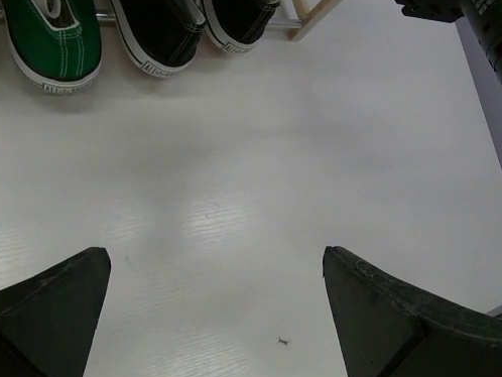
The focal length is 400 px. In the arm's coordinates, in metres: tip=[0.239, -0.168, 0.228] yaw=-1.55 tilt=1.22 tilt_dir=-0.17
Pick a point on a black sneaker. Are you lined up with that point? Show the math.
Black sneaker: at (161, 21)
Spot straight below the gripper: (106, 294)
Error right in the picture ≈ 0.010 m
Error up in the picture ≈ 0.214 m
Picture right, in the arm's axes = (cos(yaw), sin(yaw)) = (cos(-1.55), sin(-1.55)) = (0.021, -1.000)
Picture up, in the arm's axes = (-sin(yaw), cos(yaw)) = (1.000, 0.021)
Move = error right * picture right + error up * picture up = 0.010 * (0.021, -1.000) + 0.214 * (1.000, 0.021) = (0.214, -0.006) m
New position = tip + move = (0.239, -0.168) + (0.214, -0.006) = (0.453, -0.174) m
Length of the move = sqrt(0.214^2 + (-0.006)^2) = 0.214 m
Lined up (within 0.02 m)? 0.214 >= 0.02, so no
